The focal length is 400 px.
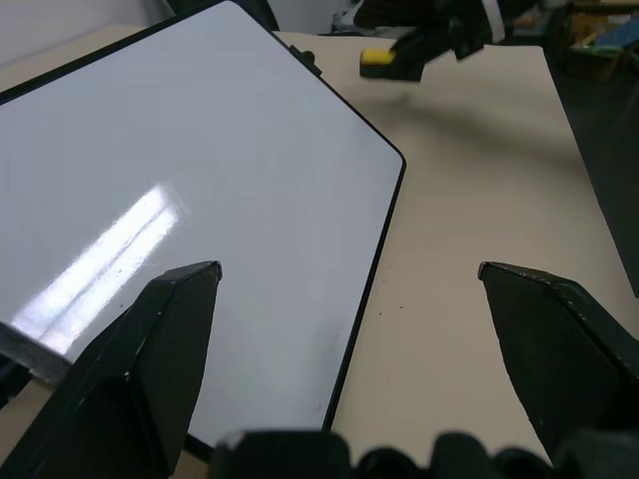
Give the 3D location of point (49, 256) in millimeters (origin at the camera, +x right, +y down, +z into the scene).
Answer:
(-101, 6, 146)

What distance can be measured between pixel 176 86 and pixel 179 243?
0.339 ft

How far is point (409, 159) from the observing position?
0.360 m

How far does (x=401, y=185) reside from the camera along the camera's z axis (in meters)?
0.330

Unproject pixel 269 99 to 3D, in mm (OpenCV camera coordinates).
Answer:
(-35, -99, 272)

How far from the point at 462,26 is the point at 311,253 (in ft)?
0.813

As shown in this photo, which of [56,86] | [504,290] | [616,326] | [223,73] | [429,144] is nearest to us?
[616,326]

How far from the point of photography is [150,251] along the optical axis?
6.73 inches

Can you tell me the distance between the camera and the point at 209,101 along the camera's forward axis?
23.7 cm

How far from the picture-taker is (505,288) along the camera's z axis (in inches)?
3.64

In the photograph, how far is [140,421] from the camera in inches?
2.43

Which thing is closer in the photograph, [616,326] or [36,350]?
[616,326]

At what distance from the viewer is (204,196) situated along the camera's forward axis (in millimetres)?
202

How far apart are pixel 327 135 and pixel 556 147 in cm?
23.4

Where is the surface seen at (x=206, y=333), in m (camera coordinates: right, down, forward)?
(-0.027, 0.022, 0.094)

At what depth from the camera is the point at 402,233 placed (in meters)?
0.287

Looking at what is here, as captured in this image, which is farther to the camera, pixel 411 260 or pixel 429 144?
pixel 429 144

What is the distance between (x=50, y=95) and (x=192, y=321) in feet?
0.523

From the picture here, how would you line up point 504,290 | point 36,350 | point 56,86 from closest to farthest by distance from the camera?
point 504,290
point 36,350
point 56,86

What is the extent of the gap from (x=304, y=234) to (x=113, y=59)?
0.460 ft

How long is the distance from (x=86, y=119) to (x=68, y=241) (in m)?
0.066

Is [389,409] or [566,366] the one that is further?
[389,409]

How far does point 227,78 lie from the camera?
0.256 m
